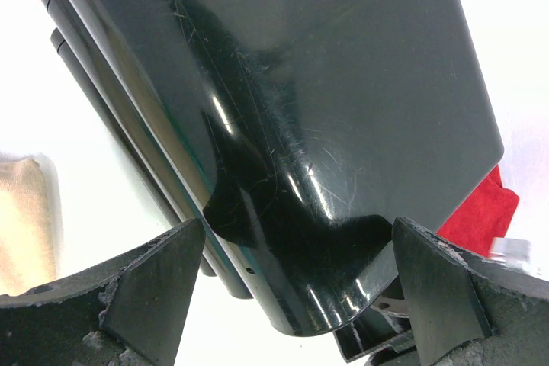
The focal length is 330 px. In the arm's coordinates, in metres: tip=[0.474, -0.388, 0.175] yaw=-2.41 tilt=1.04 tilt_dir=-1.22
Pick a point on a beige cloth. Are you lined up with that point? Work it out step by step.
Beige cloth: at (14, 263)
Where the gripper would land if lowered straight down: (296, 225)
Offset right in the picture ≈ -0.119 m
Offset up in the picture ≈ -0.026 m
Picture right, in the arm's axes = (cos(yaw), sin(yaw)) = (cos(-2.41), sin(-2.41)) = (-0.744, -0.668)
Picture up, in the arm's axes = (-sin(yaw), cos(yaw)) = (0.668, -0.744)
Move = offset right × picture right + offset up × picture up = -0.119 × (-0.744, -0.668) + (-0.026) × (0.668, -0.744) = (0.071, 0.099) m
New position = tip + move = (0.474, -0.388) + (0.071, 0.099) = (0.545, -0.289) m
Distance to move = √(0.071² + 0.099²) = 0.122 m
Lined up (within 0.02 m)? 0.122 ≥ 0.02, so no
